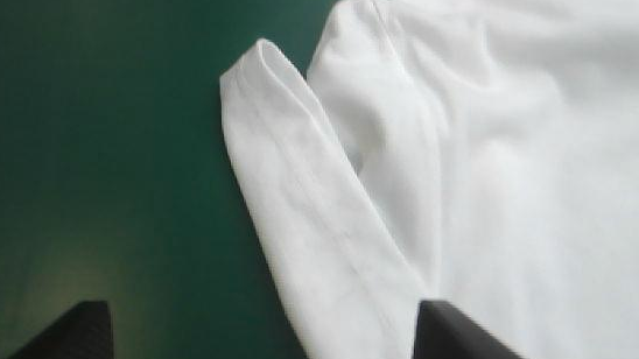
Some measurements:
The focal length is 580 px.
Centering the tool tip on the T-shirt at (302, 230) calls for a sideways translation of 1.8 centimetres to the right.
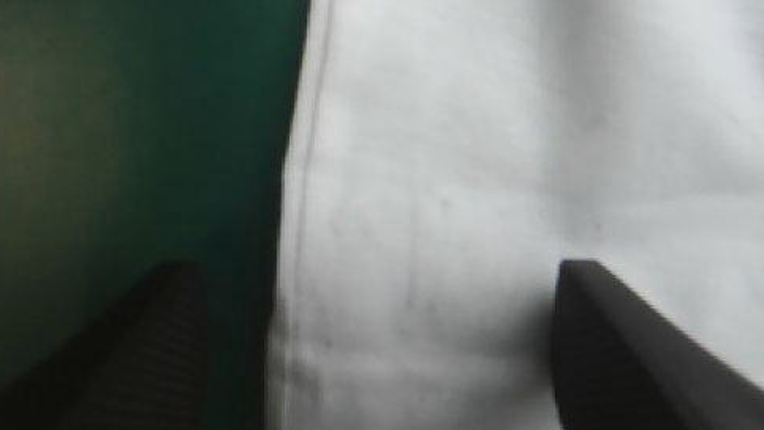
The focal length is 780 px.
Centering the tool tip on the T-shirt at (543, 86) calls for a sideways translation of 2.6 centimetres to the right.
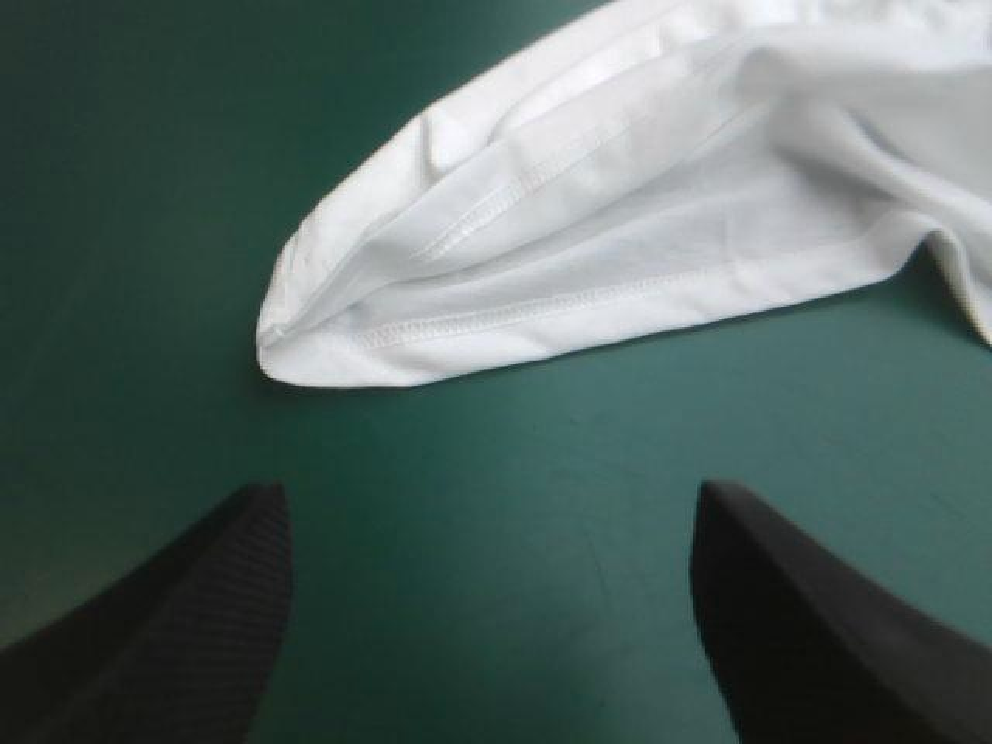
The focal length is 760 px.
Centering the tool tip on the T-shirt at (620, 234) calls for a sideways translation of 4.2 centimetres to the right.
